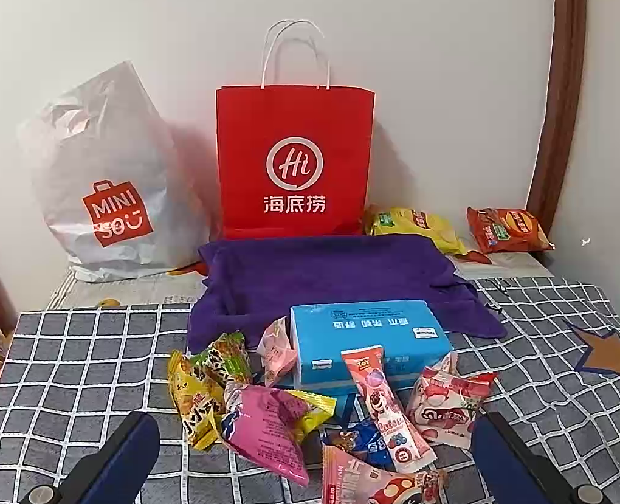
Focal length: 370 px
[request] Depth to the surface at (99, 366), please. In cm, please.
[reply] 36.8
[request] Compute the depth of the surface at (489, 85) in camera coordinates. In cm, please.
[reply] 65.4
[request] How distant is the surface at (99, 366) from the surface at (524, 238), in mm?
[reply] 780
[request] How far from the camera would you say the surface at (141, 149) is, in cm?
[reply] 45.3
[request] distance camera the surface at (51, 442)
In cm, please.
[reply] 26.3
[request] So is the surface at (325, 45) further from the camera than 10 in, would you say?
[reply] Yes.
